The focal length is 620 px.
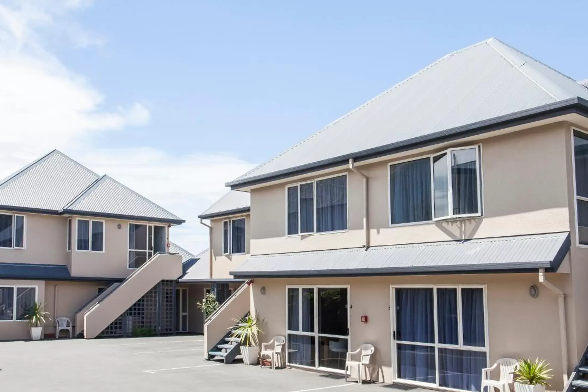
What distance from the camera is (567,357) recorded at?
10.5 m

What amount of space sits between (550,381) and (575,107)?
489 centimetres

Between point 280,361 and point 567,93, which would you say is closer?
point 567,93

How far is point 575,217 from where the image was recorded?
1105cm

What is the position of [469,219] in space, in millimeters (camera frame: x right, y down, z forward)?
(3641, 490, 12602)

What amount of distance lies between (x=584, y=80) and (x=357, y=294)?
8.38m

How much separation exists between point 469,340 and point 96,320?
19084mm

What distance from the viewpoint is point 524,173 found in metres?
11.7

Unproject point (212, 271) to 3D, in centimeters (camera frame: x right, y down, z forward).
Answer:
(-355, 334, 2715)

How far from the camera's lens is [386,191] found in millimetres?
14509

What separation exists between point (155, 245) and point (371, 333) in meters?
18.6

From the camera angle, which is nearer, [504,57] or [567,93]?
[567,93]

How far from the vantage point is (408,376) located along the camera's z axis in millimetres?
13559

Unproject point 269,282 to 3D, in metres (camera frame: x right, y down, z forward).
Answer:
(-0.71, 2.50, 17.72)

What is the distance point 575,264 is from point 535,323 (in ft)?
4.35

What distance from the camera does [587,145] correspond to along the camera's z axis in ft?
38.6

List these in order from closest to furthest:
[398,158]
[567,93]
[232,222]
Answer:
[567,93] < [398,158] < [232,222]

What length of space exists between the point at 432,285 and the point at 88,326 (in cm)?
1826

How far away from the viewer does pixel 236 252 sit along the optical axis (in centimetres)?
2607

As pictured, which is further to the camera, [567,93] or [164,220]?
[164,220]

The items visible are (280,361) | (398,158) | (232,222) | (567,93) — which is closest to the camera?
(567,93)

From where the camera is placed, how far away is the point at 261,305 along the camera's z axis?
1804 cm

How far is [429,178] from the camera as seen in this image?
13.5 meters
